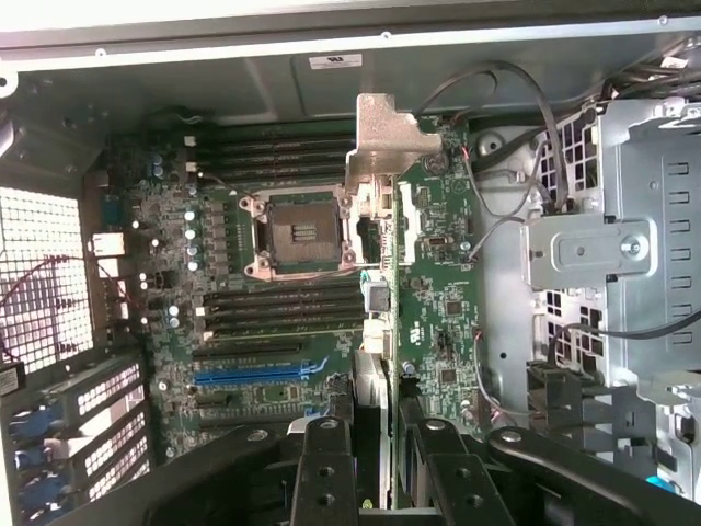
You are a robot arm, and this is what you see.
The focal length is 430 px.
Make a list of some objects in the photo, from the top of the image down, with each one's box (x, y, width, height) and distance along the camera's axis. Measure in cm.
- metal drive cage: [0, 85, 153, 441], 26.6 cm
- green computer motherboard: [104, 118, 375, 340], 36.0 cm
- black cable: [472, 127, 72, 47], 37.4 cm
- black RAM slot: [194, 134, 162, 21], 35.3 cm
- black RAM slot: [192, 150, 155, 20], 35.6 cm
- black RAM slot: [204, 163, 141, 20], 35.5 cm
- black RAM slot: [204, 279, 155, 25], 36.0 cm
- black RAM slot: [203, 286, 158, 26], 36.1 cm
- black RAM slot: [204, 302, 145, 21], 35.9 cm
- black cable: [547, 309, 154, 55], 25.9 cm
- black RAM slot: [206, 309, 157, 21], 36.2 cm
- black RAM slot: [207, 312, 156, 24], 36.3 cm
- black RAM slot: [192, 341, 110, 21], 35.7 cm
- blue expansion slot: [193, 357, 136, 29], 35.5 cm
- black RAM slot: [198, 412, 106, 20], 36.2 cm

